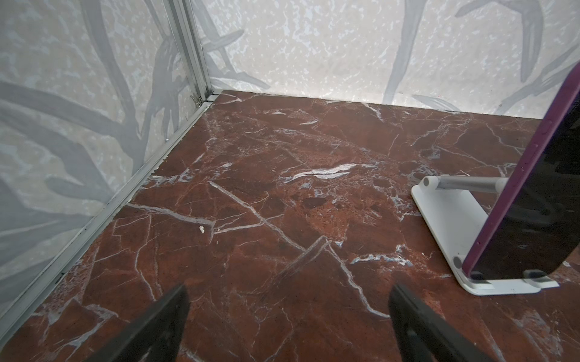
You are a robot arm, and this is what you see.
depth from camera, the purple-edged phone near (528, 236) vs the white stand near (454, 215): closer
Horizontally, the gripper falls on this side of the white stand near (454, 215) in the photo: left
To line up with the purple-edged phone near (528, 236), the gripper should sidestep right.
